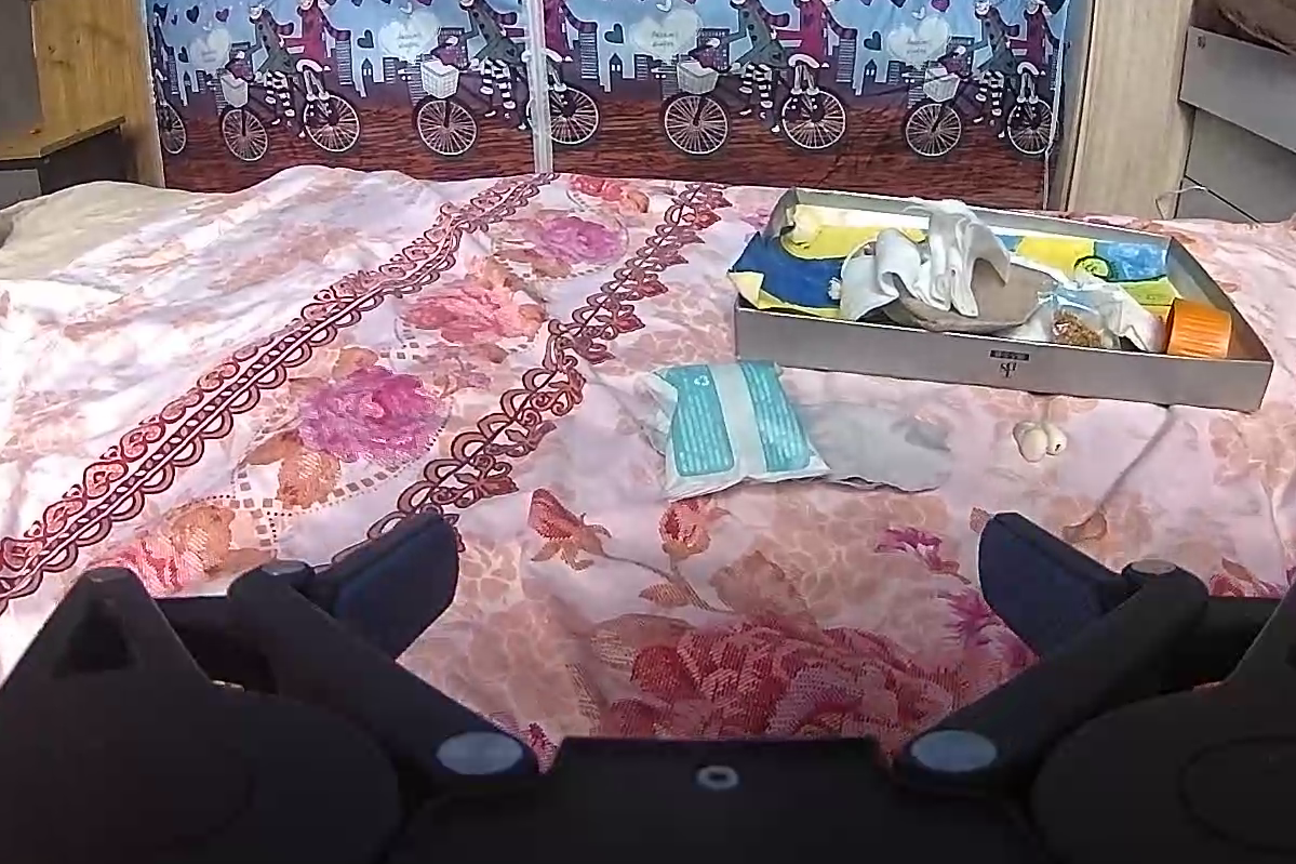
Suppose the orange cup and the teal-and-white soft packet at pixel 734,429 trade spots. Would the orange cup then be the one farther right in the image? -> no
If the white cloth at pixel 935,257 were shoved to the right across the picture, would it head toward the edge or the middle? -> the edge
Dragging the shallow grey tray at pixel 1001,363 to the left in the image: away from the centre or toward the centre? -> toward the centre
Would a person facing the camera need to reach to their right to get the orange cup? -> no
